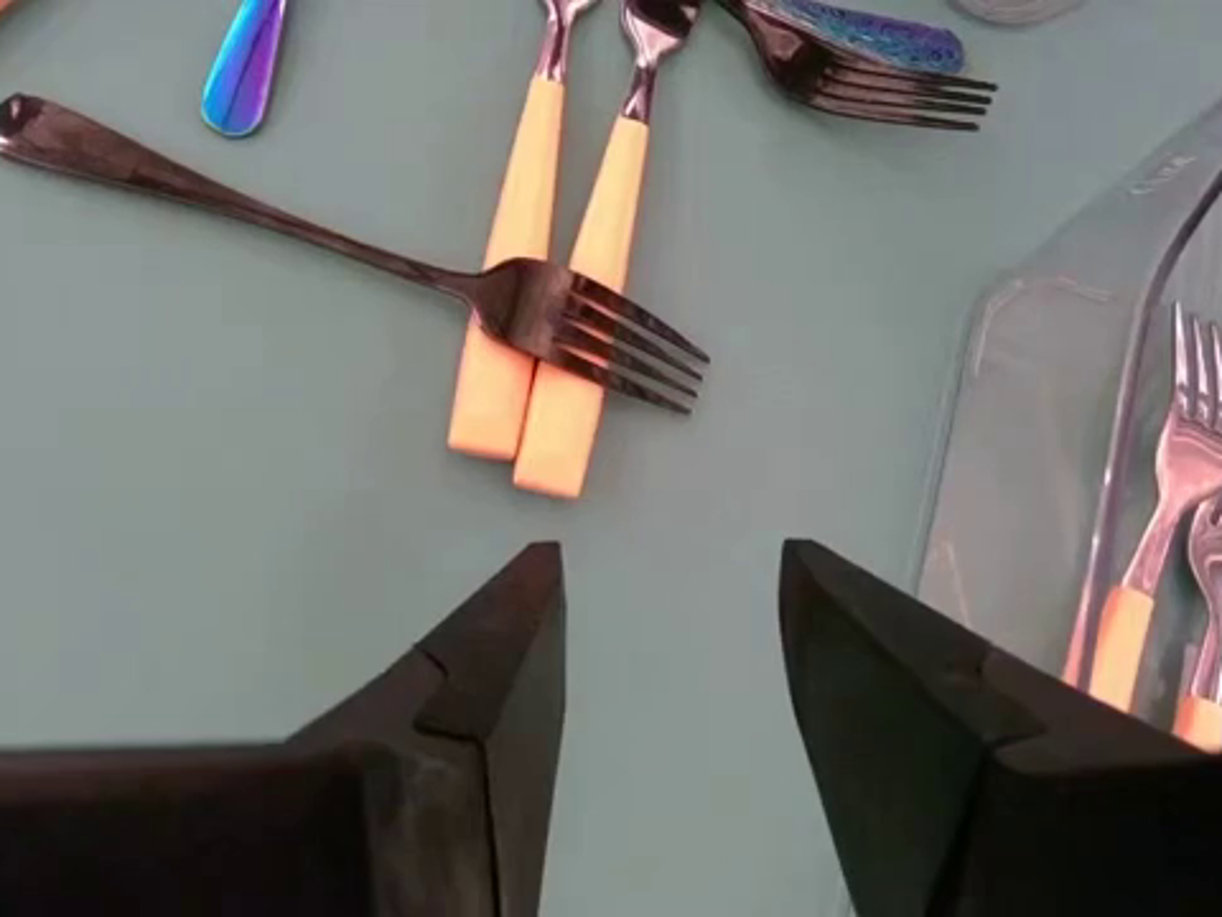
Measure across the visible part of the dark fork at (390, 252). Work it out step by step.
Physical size ≈ 20.1 cm
Opposite edges: (4, 103), (698, 371)
Size in the image = √((698 - 4)² + (371 - 103)²) = 744 px
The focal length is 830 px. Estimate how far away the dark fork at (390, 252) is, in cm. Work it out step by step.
Depth = focal length · physical size / size in the image = 830 · 20.1 / 744 = 22.4 cm
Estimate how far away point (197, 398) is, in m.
0.217
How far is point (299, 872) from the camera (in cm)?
3.6
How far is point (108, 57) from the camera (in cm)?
22.9
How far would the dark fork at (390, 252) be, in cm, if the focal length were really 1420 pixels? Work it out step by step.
Depth = focal length · physical size / size in the image = 1420 · 20.1 / 744 = 38.4 cm
